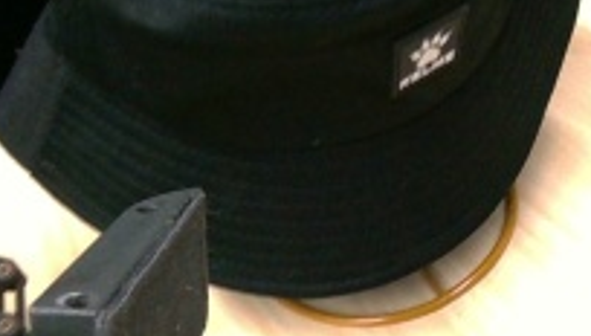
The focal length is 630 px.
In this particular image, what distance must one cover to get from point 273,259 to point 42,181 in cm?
11.4

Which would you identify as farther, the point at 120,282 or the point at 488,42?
the point at 488,42

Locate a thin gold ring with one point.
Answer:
[470,276]

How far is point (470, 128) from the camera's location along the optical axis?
0.887 feet

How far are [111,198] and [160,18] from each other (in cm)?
11.6

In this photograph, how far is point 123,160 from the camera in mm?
275

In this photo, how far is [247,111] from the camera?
0.757 ft

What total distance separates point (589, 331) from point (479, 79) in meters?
0.126

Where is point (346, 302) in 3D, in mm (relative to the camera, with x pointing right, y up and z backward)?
(27, -70, -325)

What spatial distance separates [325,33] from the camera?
19.1 cm

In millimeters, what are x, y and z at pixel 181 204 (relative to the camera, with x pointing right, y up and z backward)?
(-16, -5, -94)

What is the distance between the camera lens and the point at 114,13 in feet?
0.660

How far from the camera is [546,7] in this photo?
293mm

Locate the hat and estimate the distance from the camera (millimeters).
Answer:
(302, 21), 187 millimeters

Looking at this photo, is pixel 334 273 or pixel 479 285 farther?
pixel 479 285

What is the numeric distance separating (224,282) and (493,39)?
156 mm

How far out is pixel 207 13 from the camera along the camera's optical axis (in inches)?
7.38

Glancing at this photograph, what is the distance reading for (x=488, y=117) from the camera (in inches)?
10.80

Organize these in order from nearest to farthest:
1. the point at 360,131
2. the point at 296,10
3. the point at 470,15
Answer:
the point at 296,10
the point at 470,15
the point at 360,131
